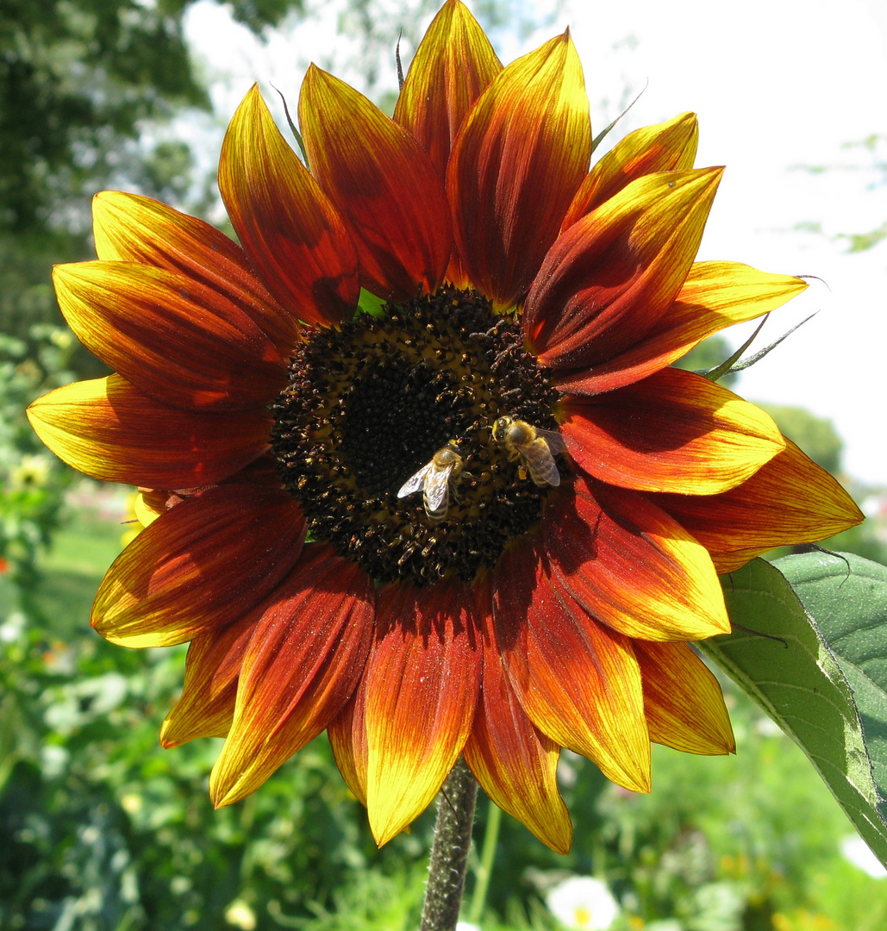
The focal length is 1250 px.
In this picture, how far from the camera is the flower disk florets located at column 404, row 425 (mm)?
240 mm
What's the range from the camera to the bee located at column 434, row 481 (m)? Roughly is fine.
0.23 m
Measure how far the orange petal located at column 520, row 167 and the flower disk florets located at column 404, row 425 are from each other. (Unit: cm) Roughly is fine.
6 cm
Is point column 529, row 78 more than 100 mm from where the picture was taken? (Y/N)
Y
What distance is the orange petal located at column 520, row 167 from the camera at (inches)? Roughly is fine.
8 in
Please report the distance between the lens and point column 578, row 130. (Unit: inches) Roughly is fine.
8 in
